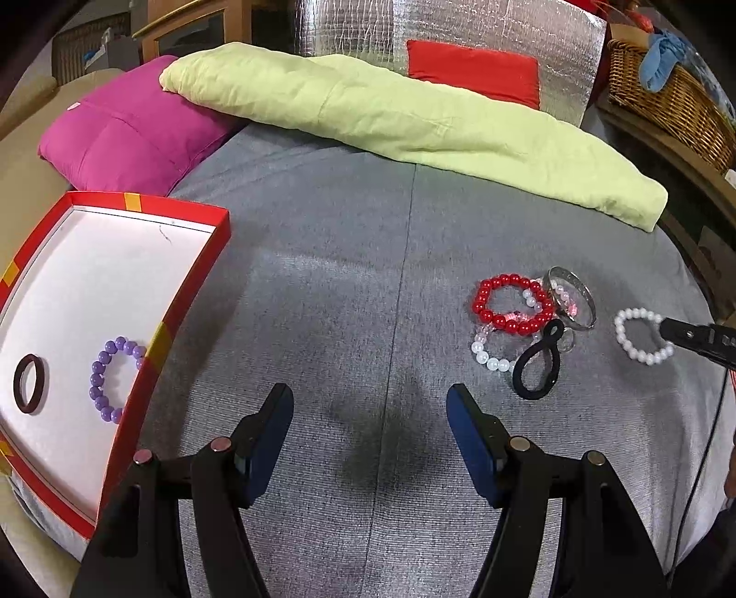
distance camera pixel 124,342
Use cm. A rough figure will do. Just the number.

14

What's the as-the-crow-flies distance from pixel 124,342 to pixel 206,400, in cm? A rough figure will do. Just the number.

8

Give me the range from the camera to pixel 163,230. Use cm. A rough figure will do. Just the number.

21

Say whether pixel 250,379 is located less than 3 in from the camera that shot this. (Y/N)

N

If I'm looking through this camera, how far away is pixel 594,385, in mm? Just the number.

152

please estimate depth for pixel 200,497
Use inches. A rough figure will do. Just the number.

2

